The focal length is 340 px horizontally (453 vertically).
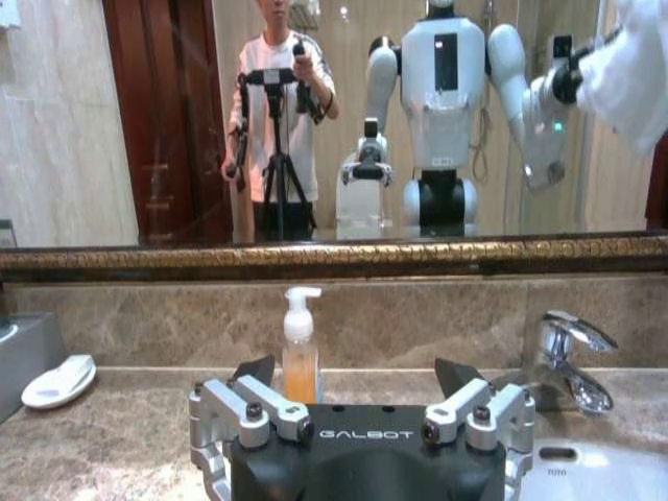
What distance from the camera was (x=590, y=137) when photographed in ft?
6.329

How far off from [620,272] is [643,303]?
58mm

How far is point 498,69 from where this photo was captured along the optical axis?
2.794 ft

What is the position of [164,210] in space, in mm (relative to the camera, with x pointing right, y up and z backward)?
(-1011, 188, -1965)

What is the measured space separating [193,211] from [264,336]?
5.212 ft

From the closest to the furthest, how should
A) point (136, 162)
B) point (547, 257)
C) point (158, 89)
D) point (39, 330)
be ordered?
point (547, 257)
point (39, 330)
point (136, 162)
point (158, 89)

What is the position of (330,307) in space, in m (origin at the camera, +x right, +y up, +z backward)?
(-0.014, -0.069, -0.580)

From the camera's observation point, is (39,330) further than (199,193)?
No

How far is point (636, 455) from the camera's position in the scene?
447 millimetres

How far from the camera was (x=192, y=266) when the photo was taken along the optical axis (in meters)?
0.556

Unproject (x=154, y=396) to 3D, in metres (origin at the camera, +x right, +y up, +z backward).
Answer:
(-0.306, -0.179, -0.563)

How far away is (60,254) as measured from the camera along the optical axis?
22.28 inches

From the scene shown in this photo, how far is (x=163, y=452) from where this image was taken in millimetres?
466

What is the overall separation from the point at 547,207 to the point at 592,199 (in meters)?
0.399

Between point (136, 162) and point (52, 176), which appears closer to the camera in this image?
point (52, 176)

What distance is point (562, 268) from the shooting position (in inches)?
21.31

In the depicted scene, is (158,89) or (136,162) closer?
(136,162)

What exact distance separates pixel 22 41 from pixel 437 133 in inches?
42.40

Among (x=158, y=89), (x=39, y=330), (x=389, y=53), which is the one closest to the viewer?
(x=39, y=330)

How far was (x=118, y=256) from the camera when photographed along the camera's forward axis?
1.805ft

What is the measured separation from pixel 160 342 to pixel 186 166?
149.5cm

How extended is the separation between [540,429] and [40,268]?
0.820 meters

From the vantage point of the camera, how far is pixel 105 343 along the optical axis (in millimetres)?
615
